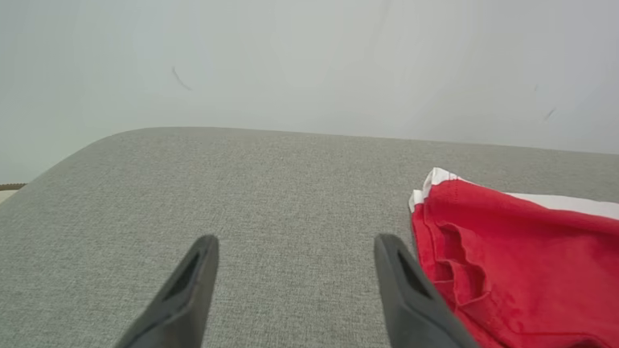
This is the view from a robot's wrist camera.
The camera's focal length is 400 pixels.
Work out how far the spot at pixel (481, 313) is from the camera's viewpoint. 18.3 cm.
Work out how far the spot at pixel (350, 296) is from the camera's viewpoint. 21.4 cm.
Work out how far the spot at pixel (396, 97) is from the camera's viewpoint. 57.9 cm.
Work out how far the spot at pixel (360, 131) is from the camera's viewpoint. 60.0 cm.
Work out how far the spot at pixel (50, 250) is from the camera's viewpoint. 25.0 cm.
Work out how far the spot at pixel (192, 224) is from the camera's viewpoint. 27.2 cm.
